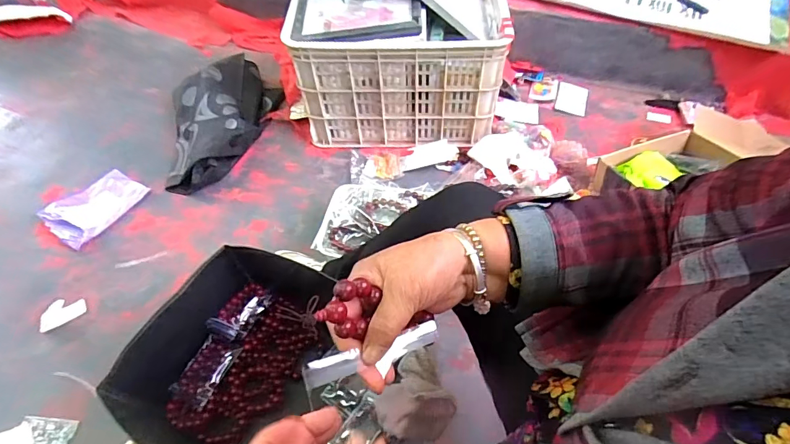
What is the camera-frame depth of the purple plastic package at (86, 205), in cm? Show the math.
Edge pixels: (53, 235), (131, 178)
Real size across the view ≈ 23.2 cm
Size in pixels = √((131 - 53)² + (235 - 178)²) = 97 px
Focal length ≈ 420 px
Depth = focal length · real size / size in pixels = 420 · 23.2 / 97 = 100.5 cm
